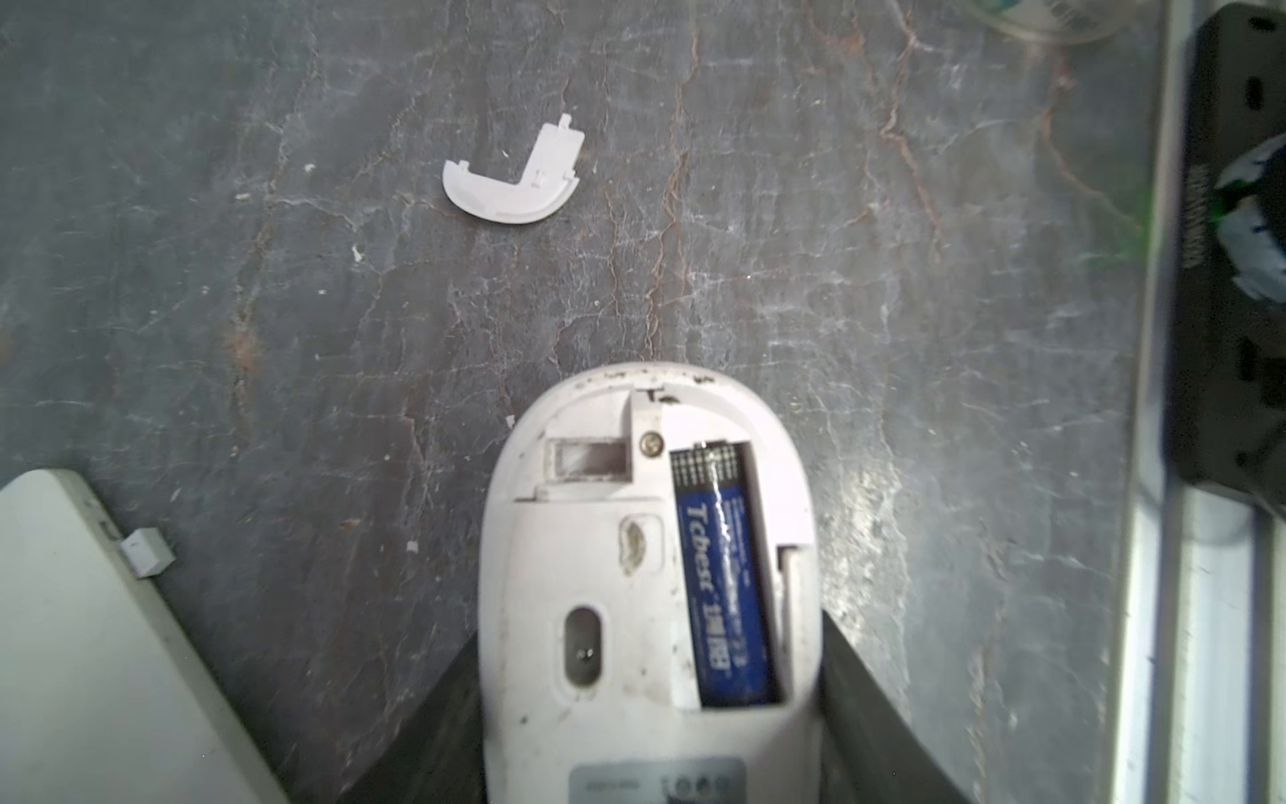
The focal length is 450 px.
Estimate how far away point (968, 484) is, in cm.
16.0
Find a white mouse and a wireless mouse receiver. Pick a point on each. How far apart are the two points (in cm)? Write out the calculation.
White mouse: at (591, 557), depth ~ 6.8 cm
Wireless mouse receiver: at (148, 552), depth ~ 15.1 cm
Gap in the image plane ~ 16.3 cm
Depth gap = 15.1 - 6.8 = 8.3 cm
Straight-line distance = sqrt(gap in the image plane**2 + depth gap**2) = sqrt(16.3**2 + 8.3**2) = 18.3 cm
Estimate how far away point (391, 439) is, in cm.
16.7
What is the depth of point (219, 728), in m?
0.144
